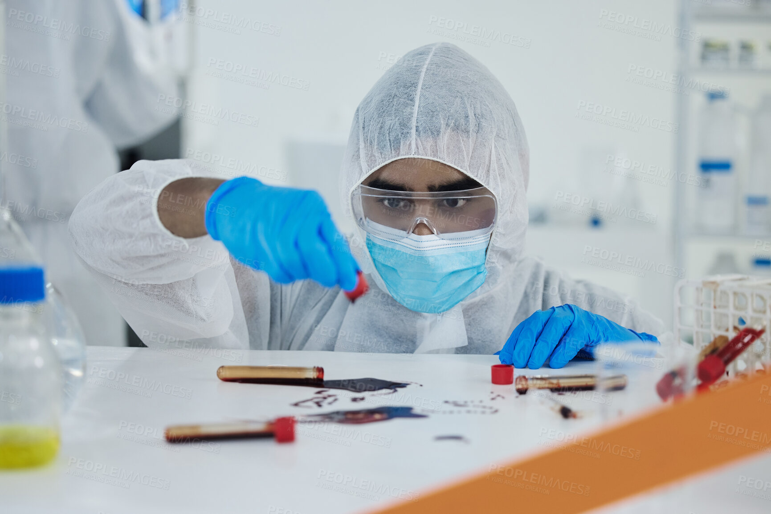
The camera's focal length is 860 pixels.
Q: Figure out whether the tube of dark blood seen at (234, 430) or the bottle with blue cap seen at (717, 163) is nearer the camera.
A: The tube of dark blood.
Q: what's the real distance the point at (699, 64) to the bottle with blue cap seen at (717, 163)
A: About 0.219m.
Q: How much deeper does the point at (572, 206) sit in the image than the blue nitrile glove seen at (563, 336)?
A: About 1.190m.
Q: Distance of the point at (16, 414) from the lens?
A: About 0.607m.
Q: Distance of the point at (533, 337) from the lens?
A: About 0.863m.
